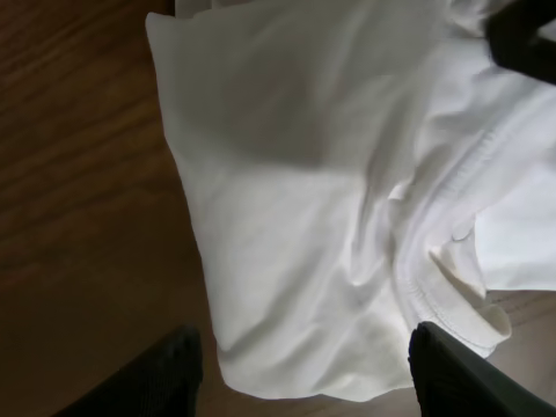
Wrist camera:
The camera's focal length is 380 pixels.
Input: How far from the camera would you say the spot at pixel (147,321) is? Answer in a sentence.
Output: The distance between the camera and the spot at pixel (147,321) comes out to 23.2 cm.
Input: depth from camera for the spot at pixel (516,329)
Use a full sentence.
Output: In camera coordinates, the spot at pixel (516,329) has a depth of 21.0 cm.
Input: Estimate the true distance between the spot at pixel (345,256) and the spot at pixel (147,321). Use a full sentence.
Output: The distance of the spot at pixel (345,256) from the spot at pixel (147,321) is about 12.9 cm.
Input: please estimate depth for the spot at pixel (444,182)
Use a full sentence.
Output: The range from the camera to the spot at pixel (444,182) is 17.0 cm.
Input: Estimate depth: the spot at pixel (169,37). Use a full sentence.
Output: In this image, the depth of the spot at pixel (169,37) is roughly 17.1 cm.
